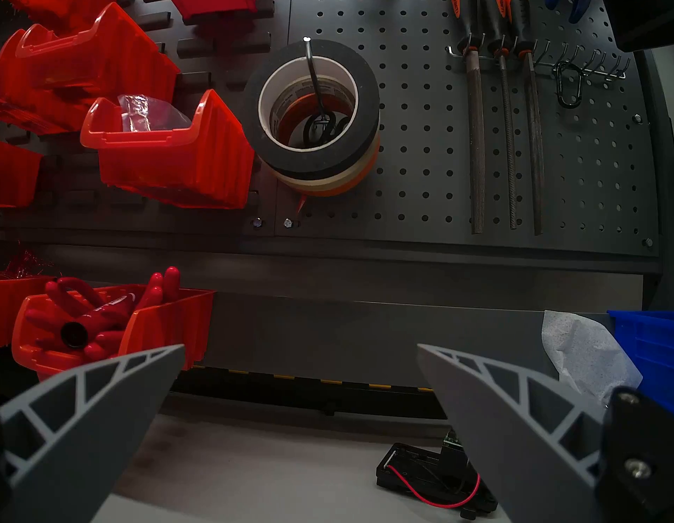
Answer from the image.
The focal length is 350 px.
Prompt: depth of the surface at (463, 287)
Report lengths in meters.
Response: It's about 0.386 m away.

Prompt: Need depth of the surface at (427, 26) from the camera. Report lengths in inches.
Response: 15.2 in, roughly.

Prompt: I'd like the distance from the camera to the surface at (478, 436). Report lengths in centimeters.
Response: It's about 8.1 cm away.

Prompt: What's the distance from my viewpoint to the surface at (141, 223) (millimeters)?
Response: 392 mm or so.

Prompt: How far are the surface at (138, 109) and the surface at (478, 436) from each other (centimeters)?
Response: Around 32.6 cm.

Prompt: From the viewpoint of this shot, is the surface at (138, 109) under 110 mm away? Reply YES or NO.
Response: NO.

